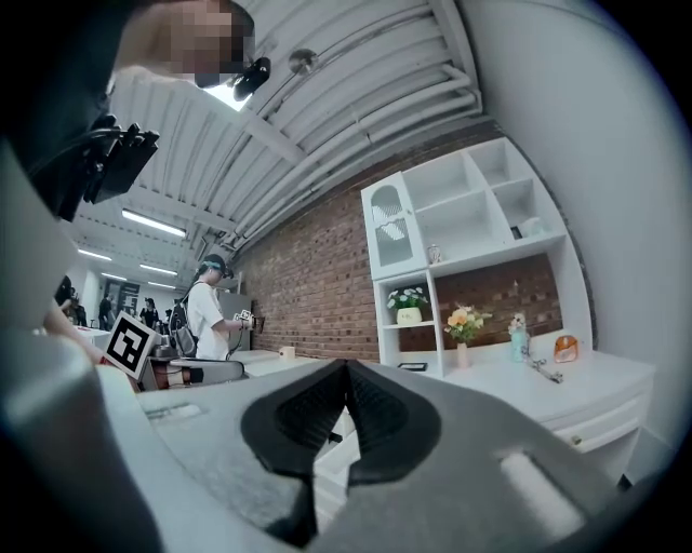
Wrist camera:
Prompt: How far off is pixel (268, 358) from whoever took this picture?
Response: 135.5 centimeters

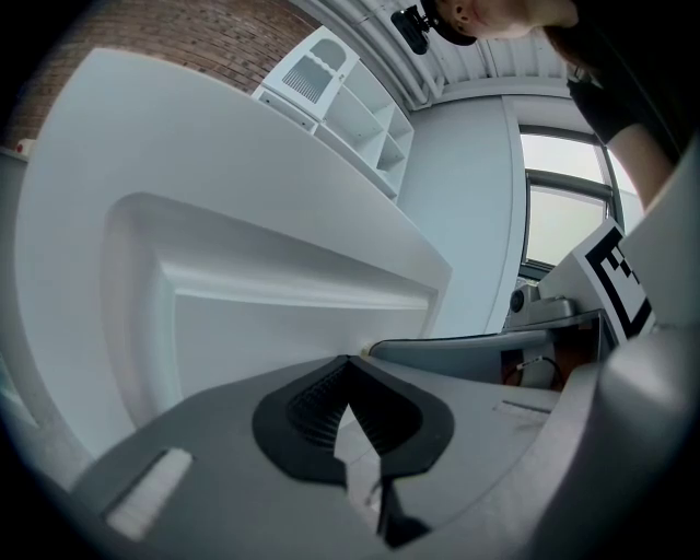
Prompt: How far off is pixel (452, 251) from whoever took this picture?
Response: 106.8 centimeters

